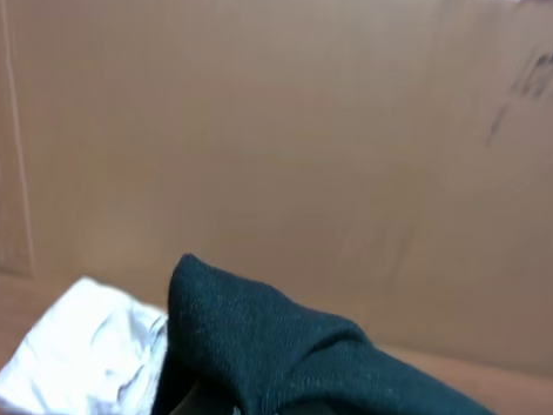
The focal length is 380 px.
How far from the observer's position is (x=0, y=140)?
0.69 metres

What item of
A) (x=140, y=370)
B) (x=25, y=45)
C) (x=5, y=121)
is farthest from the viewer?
(x=5, y=121)

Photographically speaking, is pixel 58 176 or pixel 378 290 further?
pixel 378 290

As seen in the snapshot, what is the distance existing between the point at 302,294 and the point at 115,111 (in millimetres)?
563

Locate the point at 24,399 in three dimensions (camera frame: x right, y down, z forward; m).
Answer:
(-0.412, 0.313, 0.598)

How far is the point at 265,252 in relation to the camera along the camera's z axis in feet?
2.74

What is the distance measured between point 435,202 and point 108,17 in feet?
2.24

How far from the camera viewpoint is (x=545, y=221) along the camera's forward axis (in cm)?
81.0

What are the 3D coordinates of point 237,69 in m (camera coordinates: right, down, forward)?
(-0.066, -0.231, 0.637)

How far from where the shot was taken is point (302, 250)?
2.738 ft

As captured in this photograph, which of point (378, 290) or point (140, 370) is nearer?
point (140, 370)

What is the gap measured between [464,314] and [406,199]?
1.237ft

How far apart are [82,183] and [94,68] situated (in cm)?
23.2

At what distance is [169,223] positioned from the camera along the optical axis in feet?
2.60

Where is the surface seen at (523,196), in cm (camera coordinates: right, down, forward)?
(49.1, -2.1, 77.8)

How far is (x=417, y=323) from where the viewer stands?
95.8 cm

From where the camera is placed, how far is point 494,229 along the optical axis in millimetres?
819

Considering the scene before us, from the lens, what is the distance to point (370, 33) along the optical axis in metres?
0.62

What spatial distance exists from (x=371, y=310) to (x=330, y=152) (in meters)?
0.43

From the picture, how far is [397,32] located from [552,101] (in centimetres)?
31.0

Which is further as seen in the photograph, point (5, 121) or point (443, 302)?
point (443, 302)

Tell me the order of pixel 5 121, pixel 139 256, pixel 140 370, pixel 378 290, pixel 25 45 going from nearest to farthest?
pixel 140 370 < pixel 25 45 < pixel 5 121 < pixel 139 256 < pixel 378 290

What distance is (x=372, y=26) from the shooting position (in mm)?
611
